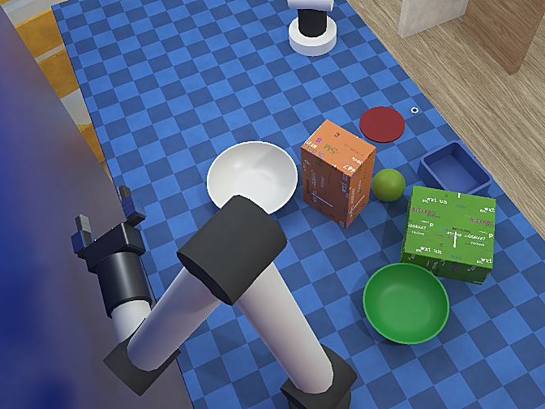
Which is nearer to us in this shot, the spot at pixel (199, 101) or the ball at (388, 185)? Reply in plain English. The spot at pixel (199, 101) and the ball at (388, 185) differ in depth, and the closer of them is the ball at (388, 185).
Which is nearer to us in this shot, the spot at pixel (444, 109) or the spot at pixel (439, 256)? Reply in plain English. The spot at pixel (444, 109) and the spot at pixel (439, 256) differ in depth, and the closer of them is the spot at pixel (439, 256).
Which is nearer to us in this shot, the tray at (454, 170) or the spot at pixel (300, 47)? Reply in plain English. The tray at (454, 170) and the spot at pixel (300, 47) differ in depth, and the closer of them is the tray at (454, 170).
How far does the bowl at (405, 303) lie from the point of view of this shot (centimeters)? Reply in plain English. Relative to the camera, the bowl at (405, 303) sits at a depth of 81cm.
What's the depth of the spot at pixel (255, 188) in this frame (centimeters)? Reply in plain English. Relative to the camera, the spot at pixel (255, 188) sits at a depth of 94cm.
